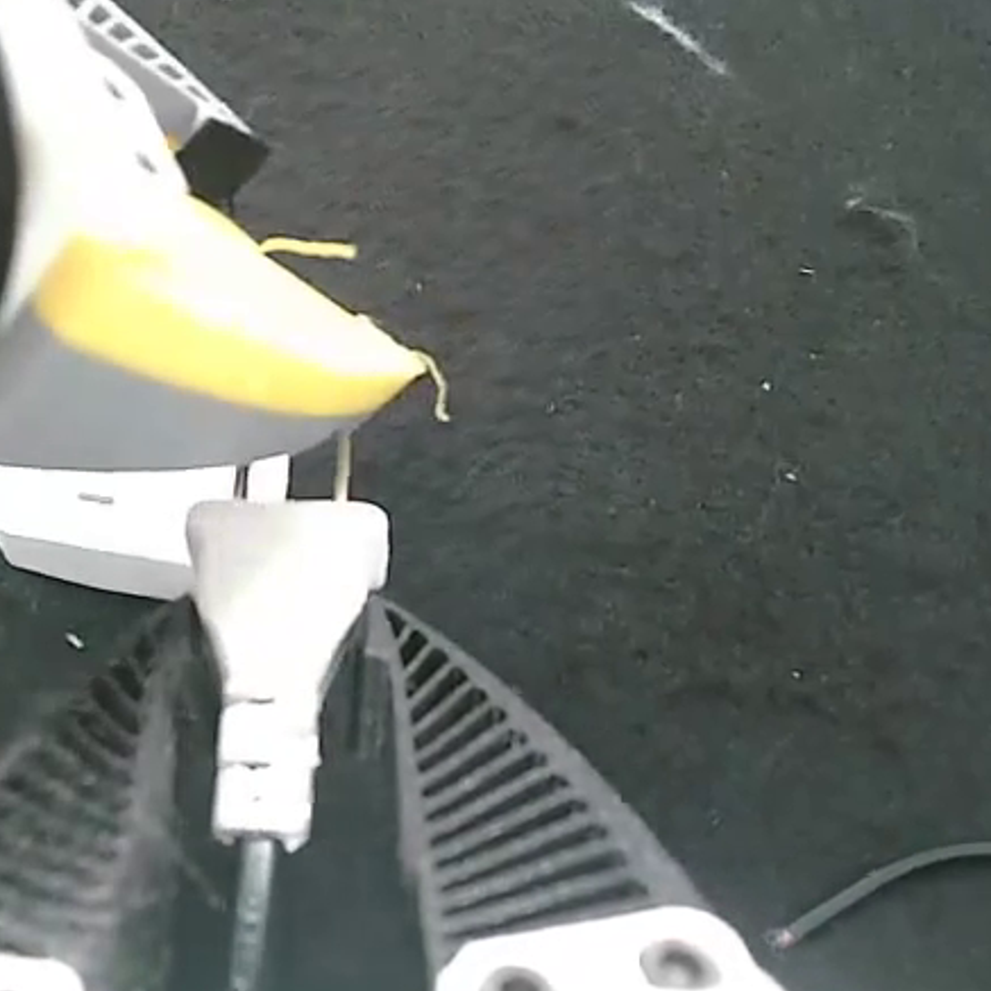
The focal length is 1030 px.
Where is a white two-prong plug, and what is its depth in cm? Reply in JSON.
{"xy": [282, 583], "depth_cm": 12.0}
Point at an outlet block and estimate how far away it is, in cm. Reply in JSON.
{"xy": [98, 524], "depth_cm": 17.7}
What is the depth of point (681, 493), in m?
0.219
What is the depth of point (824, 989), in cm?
17.7
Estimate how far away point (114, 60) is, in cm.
12.9
